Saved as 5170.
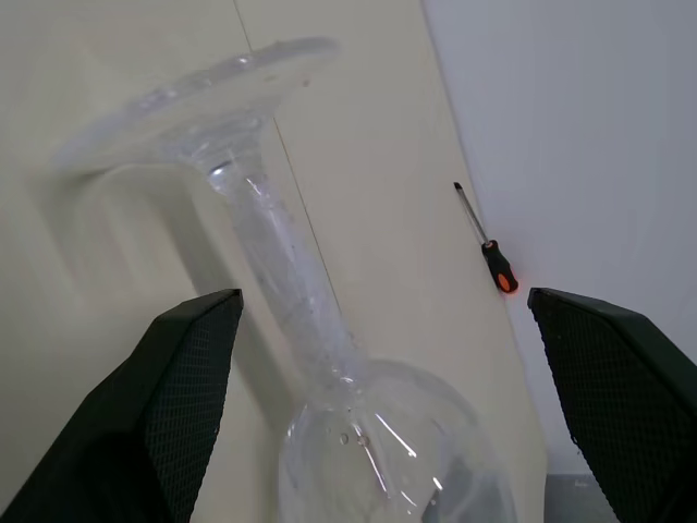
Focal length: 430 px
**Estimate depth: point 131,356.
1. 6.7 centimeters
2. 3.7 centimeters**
1.

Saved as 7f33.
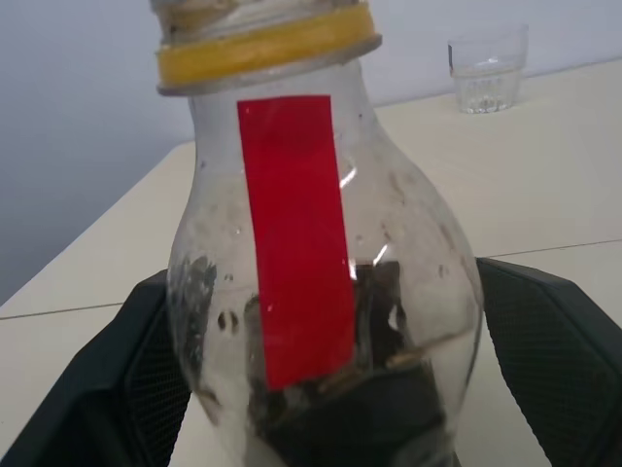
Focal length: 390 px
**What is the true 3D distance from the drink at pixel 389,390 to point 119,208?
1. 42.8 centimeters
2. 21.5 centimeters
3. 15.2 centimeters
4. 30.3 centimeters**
1.

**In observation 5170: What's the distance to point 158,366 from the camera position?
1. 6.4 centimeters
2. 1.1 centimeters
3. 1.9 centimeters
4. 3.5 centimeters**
1.

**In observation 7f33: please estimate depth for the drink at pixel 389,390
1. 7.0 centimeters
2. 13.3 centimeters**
1.

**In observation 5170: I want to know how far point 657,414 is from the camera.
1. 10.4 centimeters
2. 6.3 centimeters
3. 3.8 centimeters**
2.

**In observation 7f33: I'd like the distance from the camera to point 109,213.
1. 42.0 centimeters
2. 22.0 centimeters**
1.

